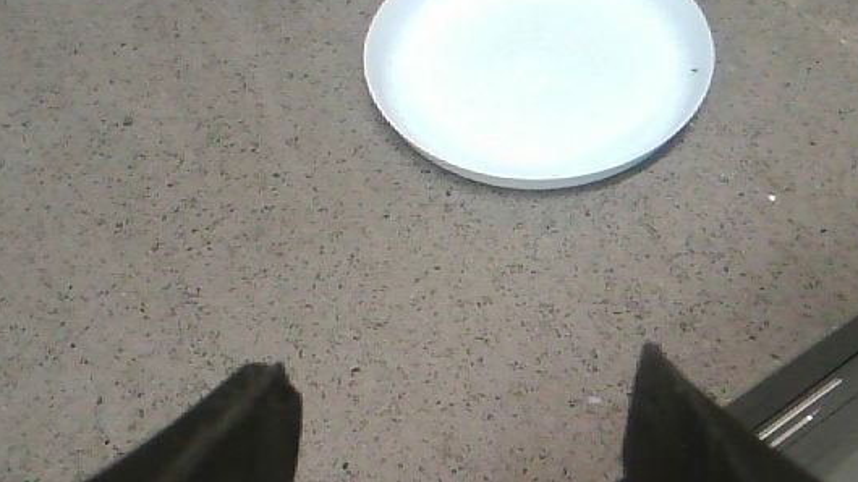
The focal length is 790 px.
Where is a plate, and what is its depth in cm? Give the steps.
Pixel: (535, 62)
Opposite edges: (365, 63), (713, 63)
Size in the image = 713 - 365 = 348 px
True size ≈ 18.0 cm
Depth = focal length × true size / size in the image = 790 × 18.0 / 348 = 40.9 cm
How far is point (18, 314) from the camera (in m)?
0.363
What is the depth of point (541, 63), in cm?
43.0
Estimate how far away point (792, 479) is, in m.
0.085
